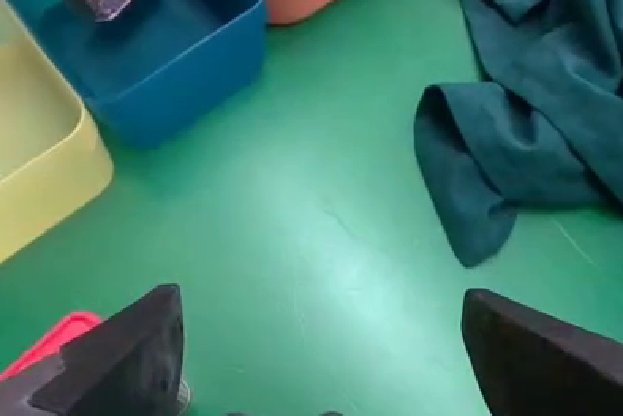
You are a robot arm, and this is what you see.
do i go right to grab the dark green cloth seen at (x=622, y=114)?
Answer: Yes.
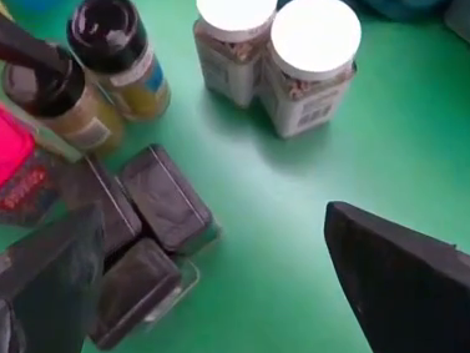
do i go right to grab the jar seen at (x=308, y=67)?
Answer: Yes.
